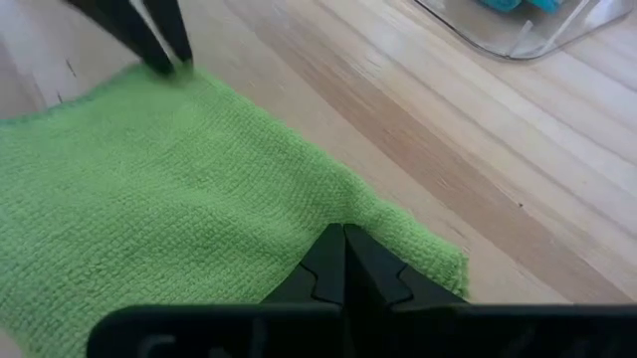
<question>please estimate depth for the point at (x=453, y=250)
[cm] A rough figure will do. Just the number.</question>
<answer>11</answer>
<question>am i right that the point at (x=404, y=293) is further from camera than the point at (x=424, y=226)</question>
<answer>No</answer>
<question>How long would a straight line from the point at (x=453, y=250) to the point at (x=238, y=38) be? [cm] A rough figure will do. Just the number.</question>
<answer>16</answer>
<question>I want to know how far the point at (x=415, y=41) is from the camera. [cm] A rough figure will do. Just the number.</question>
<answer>19</answer>
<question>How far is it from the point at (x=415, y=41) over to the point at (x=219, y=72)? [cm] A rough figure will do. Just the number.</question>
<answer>11</answer>
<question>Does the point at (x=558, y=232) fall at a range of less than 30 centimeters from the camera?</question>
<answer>Yes</answer>
